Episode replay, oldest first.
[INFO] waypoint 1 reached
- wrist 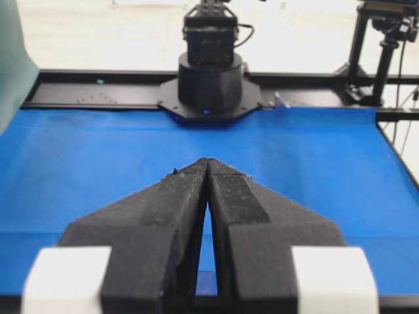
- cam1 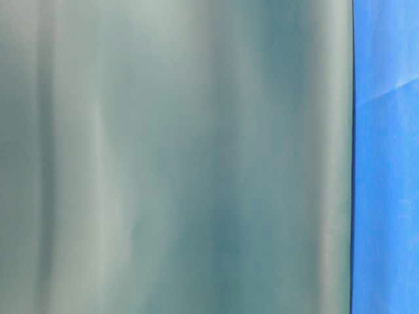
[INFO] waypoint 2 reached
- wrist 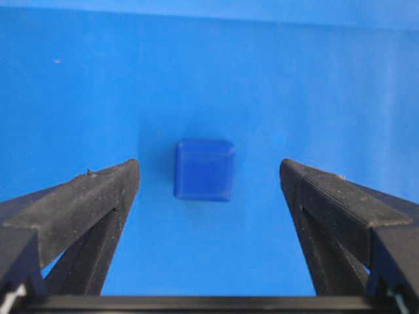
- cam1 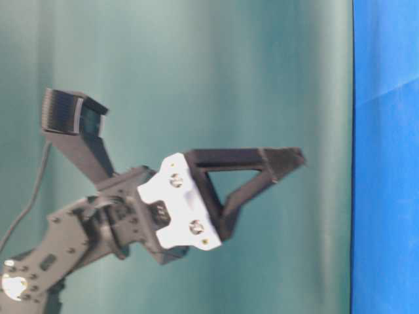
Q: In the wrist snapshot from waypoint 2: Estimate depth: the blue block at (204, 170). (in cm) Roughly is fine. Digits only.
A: 28
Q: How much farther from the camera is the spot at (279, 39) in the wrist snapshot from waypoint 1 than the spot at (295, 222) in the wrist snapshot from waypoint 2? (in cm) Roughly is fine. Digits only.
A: 248
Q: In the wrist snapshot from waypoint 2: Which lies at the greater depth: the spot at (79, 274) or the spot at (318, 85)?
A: spot at (318, 85)
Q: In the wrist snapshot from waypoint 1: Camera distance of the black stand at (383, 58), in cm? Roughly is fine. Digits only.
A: 83
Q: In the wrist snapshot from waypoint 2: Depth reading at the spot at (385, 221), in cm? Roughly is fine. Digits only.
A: 9
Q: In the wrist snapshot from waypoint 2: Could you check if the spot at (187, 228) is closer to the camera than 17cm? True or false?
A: false
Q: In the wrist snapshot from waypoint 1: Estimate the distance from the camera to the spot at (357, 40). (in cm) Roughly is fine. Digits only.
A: 87
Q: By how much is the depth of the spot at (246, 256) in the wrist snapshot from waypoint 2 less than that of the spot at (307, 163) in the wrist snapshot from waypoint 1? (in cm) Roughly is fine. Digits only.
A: 33
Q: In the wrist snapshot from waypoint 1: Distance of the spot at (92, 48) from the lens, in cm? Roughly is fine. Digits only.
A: 254
